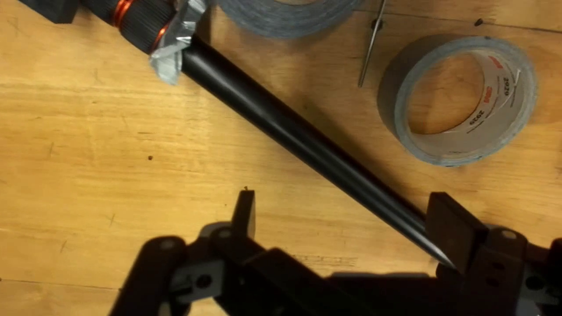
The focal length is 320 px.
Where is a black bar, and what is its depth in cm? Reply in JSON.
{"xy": [211, 70], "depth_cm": 22.2}
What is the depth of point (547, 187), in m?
0.299
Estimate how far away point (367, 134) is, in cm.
28.5
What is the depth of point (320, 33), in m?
0.253
